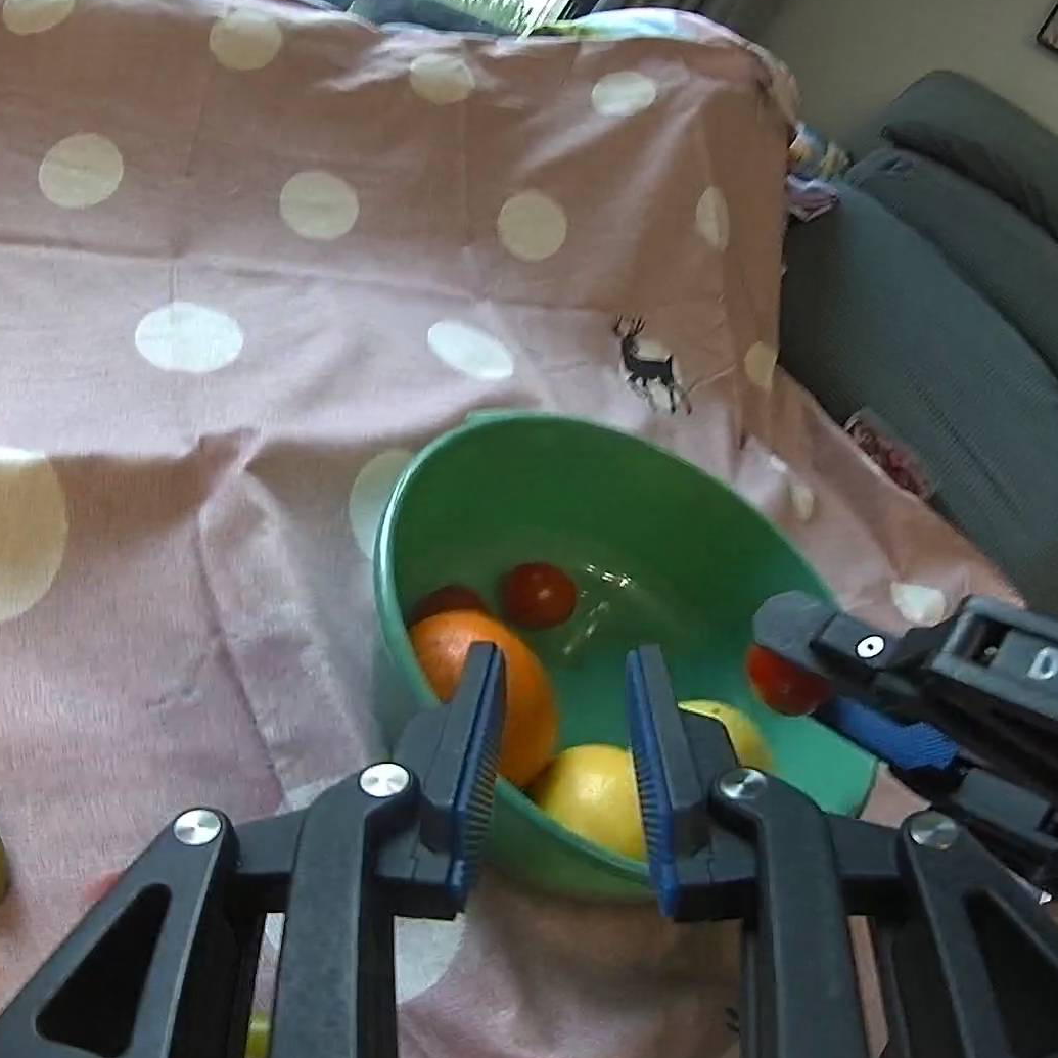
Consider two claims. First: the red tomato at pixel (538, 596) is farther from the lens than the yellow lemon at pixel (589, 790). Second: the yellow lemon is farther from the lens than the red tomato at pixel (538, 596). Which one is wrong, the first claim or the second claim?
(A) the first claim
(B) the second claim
B
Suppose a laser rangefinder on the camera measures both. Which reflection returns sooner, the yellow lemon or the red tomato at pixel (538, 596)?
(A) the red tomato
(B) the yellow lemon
B
